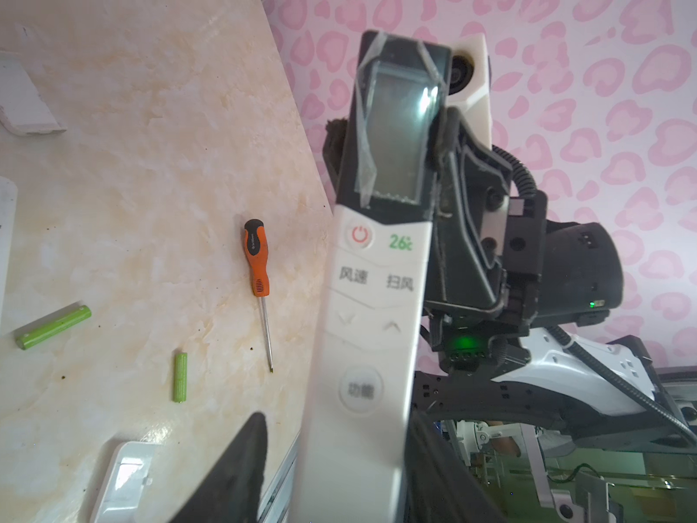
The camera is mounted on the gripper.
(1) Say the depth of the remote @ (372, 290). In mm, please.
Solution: Roughly 83 millimeters.
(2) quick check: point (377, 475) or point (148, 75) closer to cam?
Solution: Point (377, 475), by the look of it.
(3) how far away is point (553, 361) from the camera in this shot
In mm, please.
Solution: 299 millimeters, roughly.
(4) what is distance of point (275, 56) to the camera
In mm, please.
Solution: It's roughly 601 millimeters from the lens.
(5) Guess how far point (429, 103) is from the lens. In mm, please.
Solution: Estimated at 87 millimeters.
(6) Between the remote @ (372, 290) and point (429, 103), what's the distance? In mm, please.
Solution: That's roughly 54 millimeters.
